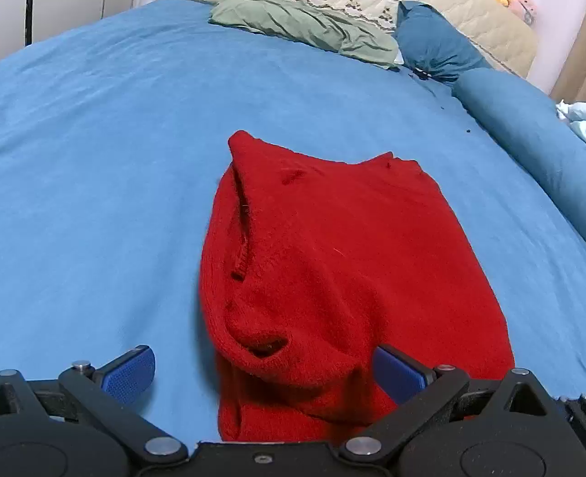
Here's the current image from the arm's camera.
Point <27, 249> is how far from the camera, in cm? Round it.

19 cm

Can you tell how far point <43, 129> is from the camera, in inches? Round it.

12 in

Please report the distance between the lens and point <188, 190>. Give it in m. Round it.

0.29 m

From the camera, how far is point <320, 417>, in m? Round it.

0.15 m

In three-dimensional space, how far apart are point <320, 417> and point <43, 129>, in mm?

397 mm

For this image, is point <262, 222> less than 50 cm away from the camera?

yes

